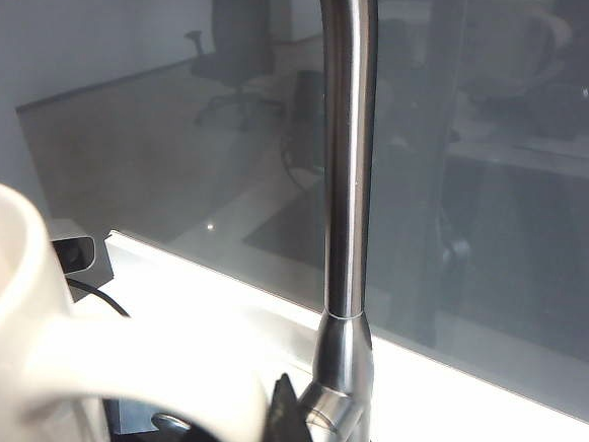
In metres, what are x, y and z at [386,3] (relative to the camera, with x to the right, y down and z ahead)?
(0.051, -0.121, 0.254)

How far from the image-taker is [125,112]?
423mm

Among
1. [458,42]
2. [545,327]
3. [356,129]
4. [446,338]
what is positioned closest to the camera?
[356,129]

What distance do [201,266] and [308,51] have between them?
0.26 m

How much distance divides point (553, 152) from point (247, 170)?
0.22 metres

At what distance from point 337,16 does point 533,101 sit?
118mm

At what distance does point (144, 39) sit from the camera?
370mm

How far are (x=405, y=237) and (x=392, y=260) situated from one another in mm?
23

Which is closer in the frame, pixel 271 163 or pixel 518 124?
pixel 518 124

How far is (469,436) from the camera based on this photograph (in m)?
0.34

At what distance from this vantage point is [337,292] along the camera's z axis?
270 millimetres

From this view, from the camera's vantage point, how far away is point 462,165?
272 millimetres

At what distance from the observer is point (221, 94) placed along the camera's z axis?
1.161 feet

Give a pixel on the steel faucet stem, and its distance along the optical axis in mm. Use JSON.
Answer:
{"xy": [346, 174], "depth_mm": 229}

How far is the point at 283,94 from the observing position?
0.32 m

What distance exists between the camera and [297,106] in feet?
1.05

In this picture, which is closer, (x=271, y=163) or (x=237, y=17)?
(x=237, y=17)

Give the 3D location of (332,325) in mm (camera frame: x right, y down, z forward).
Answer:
(23, 64, 283)
